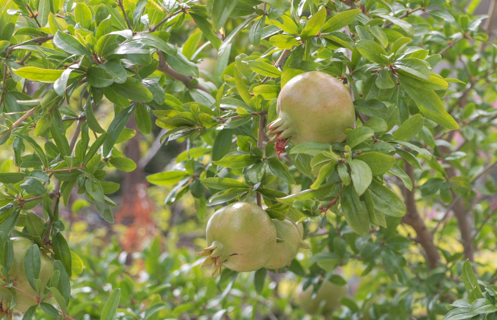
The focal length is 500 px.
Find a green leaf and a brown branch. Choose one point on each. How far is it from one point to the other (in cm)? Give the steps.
Green leaf: pixel (354, 211), depth ≈ 46.3 cm
Brown branch: pixel (418, 221), depth ≈ 84.8 cm
Difference in the image plane ≈ 20.0 cm
Depth difference = 84.8 - 46.3 = 38.5 cm
Straight-line distance = √(difference in the image plane² + depth difference²) = √(20.0² + 38.5²) = 43.4 cm
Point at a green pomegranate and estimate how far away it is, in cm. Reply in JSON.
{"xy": [312, 111], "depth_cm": 45.0}
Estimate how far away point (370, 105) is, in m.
0.484
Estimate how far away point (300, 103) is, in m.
0.454
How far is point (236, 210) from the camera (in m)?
0.504
